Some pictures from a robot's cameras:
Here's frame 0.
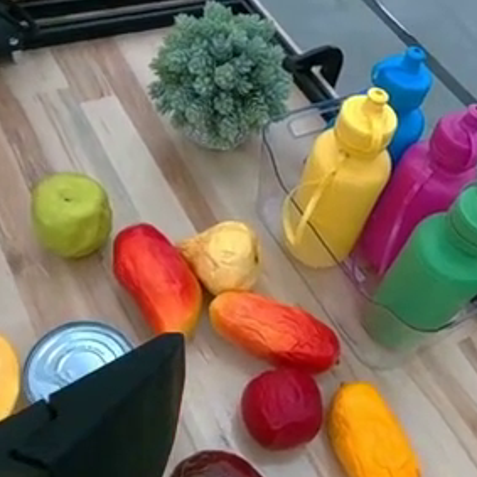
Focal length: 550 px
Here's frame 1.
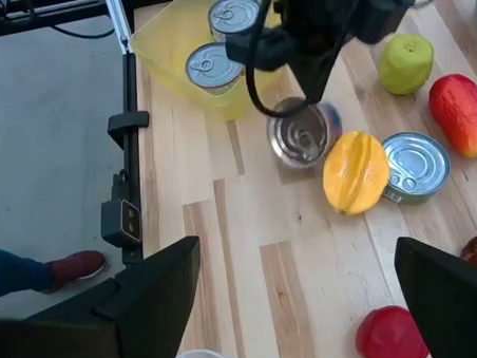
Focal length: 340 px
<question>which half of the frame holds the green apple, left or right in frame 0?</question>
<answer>Left.</answer>
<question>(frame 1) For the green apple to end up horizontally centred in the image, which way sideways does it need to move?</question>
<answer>Left.</answer>
